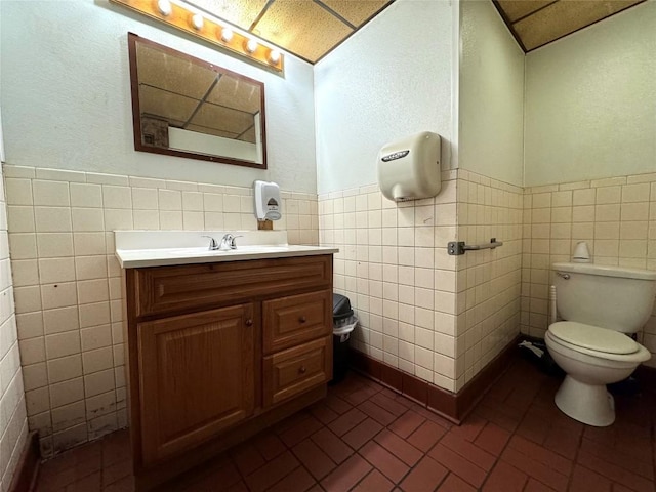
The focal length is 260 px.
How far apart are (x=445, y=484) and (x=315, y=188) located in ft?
5.62

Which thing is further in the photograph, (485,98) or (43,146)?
(485,98)

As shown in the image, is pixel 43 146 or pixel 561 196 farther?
pixel 561 196

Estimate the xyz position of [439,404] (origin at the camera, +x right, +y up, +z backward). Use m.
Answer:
(0.56, -0.80, -1.33)

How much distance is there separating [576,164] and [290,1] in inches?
77.3

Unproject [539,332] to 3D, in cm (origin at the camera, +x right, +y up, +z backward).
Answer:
(151, -62, -189)

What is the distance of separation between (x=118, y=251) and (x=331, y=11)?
65.3 inches

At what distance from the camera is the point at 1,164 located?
982 millimetres

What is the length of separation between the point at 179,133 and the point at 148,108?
0.17 metres

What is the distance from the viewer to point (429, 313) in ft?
4.44

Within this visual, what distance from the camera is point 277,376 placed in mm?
1200

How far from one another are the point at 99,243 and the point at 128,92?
2.38ft

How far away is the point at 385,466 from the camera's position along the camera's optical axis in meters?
1.05

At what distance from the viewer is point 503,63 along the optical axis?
62.6 inches

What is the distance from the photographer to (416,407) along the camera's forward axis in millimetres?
1397

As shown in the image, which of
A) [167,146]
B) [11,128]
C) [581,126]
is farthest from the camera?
[581,126]

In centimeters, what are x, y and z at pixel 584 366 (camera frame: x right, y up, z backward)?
(118, -55, -122)

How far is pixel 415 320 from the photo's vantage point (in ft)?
4.67

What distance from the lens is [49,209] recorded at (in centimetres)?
109

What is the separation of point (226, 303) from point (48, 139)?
101 cm

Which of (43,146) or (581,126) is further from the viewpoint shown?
(581,126)

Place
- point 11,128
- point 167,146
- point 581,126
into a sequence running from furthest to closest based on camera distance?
point 581,126 → point 167,146 → point 11,128

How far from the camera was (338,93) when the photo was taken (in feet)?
5.76
